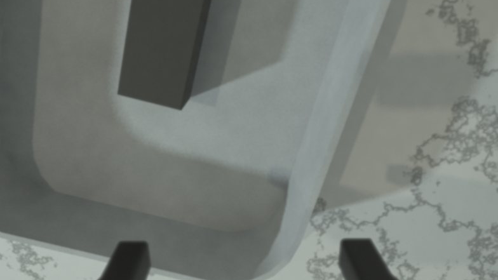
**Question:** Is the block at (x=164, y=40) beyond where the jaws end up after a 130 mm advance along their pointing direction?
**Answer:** no

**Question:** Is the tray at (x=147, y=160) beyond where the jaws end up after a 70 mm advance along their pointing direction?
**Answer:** yes

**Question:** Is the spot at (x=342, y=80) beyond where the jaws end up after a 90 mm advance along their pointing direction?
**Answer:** no

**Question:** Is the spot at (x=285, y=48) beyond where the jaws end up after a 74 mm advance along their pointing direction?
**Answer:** yes

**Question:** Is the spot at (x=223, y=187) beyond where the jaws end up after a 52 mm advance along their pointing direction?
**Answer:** yes

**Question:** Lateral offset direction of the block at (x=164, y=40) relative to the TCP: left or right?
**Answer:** left

